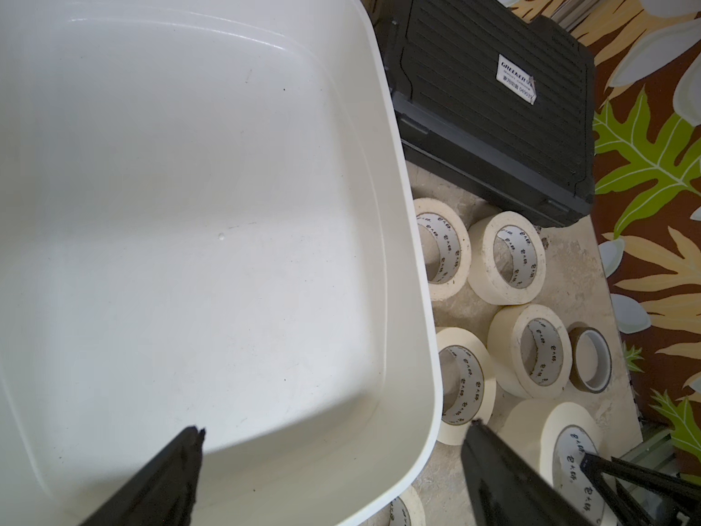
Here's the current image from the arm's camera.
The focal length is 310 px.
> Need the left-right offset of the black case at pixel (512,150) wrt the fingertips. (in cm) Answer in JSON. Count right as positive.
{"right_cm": 21.3}
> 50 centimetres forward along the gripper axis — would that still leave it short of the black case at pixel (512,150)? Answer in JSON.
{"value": false}
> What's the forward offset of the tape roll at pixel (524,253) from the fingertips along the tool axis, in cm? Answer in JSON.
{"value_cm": 34.0}
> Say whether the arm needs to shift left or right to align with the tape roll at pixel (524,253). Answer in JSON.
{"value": "right"}
